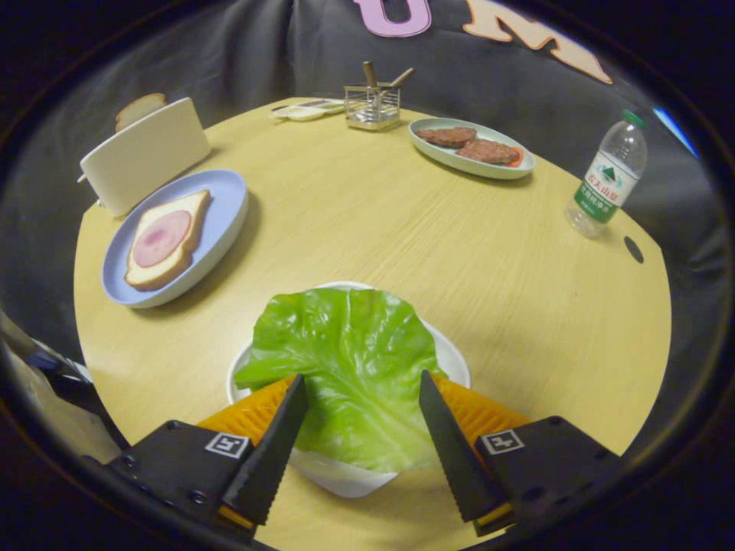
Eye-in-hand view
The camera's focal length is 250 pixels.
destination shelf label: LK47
Distance of the point at (476, 287) from the lens? I need it in cm. Roughly is fine.
around 19 centimetres

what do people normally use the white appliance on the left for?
it's used for toasting slices of bread.

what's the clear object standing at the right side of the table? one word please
bottle

Compare the depth of the point at (338, 405) and the blue plate at pixel (225, 217); which is closer to the camera?
the point at (338, 405)

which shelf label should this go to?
shelf label LK47

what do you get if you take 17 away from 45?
45 minus 17 is 28.

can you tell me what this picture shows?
a gripper is reaching over a leafy green in a white bowl on a round wooden table, with other food and kitchen things around it.

